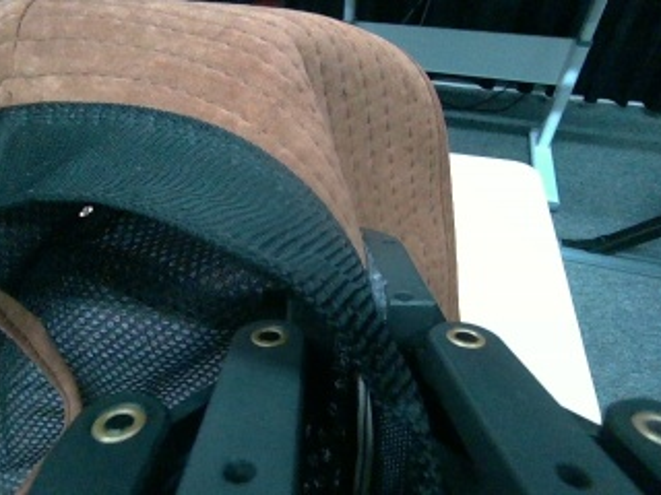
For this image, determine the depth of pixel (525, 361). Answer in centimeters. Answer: 31.5 centimeters.
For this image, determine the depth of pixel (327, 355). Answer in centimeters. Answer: 7.8 centimeters.
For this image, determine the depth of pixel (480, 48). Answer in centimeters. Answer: 156.6 centimeters.
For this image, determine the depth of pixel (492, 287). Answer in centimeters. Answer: 36.5 centimeters.
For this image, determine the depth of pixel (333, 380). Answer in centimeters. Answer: 7.7 centimeters.
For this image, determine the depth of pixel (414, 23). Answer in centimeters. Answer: 168.0 centimeters.
